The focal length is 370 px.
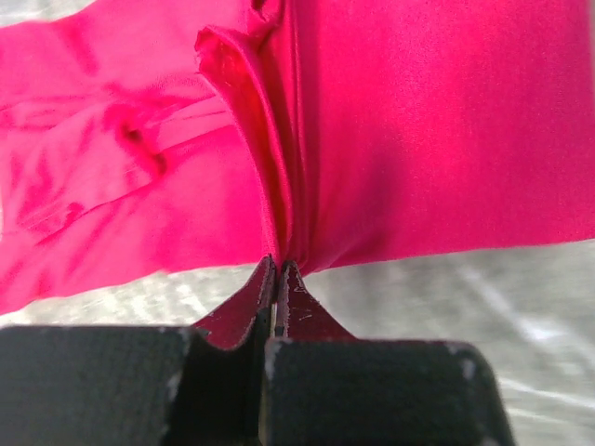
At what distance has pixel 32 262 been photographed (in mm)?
285

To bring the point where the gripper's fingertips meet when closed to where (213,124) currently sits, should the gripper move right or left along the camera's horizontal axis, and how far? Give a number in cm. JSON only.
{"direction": "left", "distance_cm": 4.3}

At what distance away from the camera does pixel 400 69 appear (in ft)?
0.545

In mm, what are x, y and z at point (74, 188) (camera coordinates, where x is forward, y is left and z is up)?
(263, 161, 27)

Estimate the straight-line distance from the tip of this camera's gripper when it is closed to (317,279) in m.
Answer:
0.059

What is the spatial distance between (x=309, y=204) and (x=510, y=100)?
0.096 meters

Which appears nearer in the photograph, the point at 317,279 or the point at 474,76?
the point at 474,76

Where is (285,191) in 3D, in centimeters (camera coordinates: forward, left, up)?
(15.9, 0.4, 1.5)

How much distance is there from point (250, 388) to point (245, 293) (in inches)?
1.98

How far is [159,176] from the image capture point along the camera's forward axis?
0.776 ft

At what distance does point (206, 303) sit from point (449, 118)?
0.586ft

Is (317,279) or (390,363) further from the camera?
(317,279)

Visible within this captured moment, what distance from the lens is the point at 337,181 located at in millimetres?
177

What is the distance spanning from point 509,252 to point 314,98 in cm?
11.5

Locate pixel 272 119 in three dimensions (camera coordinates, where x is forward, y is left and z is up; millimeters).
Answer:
(165, 11, 48)

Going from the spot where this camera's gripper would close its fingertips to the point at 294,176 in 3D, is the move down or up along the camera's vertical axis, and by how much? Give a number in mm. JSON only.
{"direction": "up", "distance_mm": 40}

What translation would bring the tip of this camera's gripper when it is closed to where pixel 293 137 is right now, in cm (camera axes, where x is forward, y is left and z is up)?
(2.4, -0.5, 5.9)

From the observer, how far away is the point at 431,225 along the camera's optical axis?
17.0cm

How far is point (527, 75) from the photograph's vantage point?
5.77 inches

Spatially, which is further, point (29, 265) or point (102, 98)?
point (29, 265)

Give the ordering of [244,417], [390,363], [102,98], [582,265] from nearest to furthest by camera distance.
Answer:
[390,363], [244,417], [582,265], [102,98]

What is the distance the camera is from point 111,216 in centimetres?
25.8

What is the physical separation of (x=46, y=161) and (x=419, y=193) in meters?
0.254

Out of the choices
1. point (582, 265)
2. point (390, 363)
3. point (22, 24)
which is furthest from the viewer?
point (22, 24)

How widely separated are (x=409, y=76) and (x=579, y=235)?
9.9 cm

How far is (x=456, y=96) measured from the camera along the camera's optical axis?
158 millimetres

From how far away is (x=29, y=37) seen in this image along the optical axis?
27.1 centimetres
